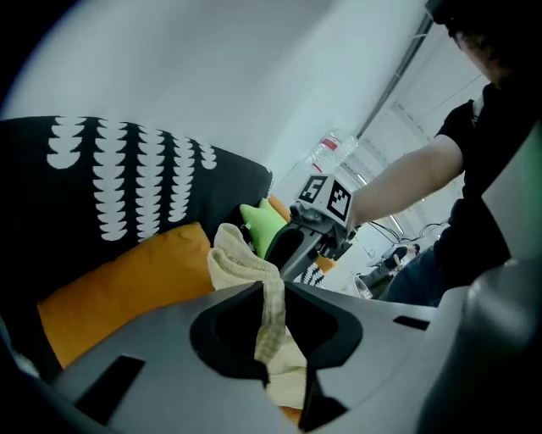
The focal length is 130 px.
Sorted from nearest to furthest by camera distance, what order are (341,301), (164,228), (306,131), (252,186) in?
(341,301) < (164,228) < (252,186) < (306,131)

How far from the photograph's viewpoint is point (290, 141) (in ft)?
2.017

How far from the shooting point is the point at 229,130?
304 mm

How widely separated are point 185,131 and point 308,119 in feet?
1.953

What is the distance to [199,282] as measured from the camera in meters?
0.195

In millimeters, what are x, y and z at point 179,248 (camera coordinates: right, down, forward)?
(-177, 60, 215)

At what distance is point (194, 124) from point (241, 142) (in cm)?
18.1

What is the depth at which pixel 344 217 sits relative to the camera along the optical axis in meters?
0.191

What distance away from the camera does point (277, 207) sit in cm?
75.3

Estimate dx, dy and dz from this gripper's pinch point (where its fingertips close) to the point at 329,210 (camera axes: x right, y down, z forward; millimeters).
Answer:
(79, -64, 68)

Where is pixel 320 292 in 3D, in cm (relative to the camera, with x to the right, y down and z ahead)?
(3.6, 5.3, 8.1)

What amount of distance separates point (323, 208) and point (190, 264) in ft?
0.813

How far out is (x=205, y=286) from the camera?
0.196 metres

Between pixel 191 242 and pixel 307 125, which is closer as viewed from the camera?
pixel 191 242

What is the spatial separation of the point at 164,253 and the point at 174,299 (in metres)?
0.086

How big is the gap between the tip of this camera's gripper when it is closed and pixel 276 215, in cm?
47.1

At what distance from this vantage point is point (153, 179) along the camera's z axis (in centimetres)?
16.9

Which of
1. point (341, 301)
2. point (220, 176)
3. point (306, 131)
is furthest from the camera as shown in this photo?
point (306, 131)

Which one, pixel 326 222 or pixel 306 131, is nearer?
pixel 326 222

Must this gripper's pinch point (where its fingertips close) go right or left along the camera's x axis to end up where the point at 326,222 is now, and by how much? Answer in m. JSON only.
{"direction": "right", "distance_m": 0.080}

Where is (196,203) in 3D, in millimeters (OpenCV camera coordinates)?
(-184, -35, 290)

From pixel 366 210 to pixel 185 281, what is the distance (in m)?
0.361

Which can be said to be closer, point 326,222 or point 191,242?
point 326,222

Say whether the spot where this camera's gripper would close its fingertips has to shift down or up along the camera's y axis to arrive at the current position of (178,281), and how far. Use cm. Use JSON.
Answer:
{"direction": "down", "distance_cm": 5.4}

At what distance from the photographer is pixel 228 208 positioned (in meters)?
0.433

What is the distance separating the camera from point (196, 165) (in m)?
0.241

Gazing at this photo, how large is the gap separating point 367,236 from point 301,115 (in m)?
3.834
